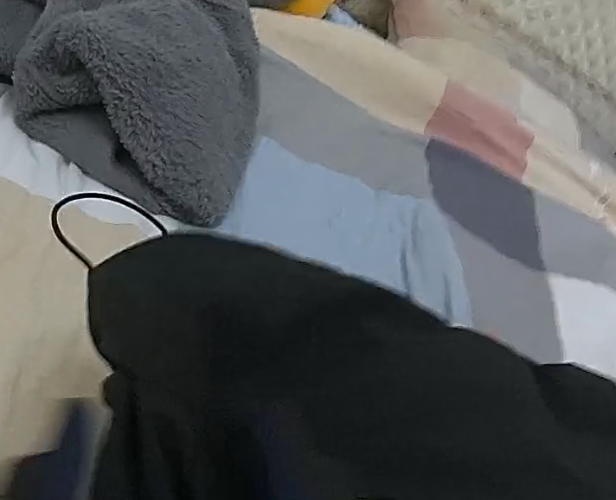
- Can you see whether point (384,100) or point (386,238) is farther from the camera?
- Probably point (384,100).
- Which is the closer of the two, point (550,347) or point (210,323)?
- Looks like point (210,323).
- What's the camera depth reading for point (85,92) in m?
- Roughly 0.338 m.
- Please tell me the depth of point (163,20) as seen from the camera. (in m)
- Estimated at 0.366 m.
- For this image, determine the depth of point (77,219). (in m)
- Maybe 0.320 m.
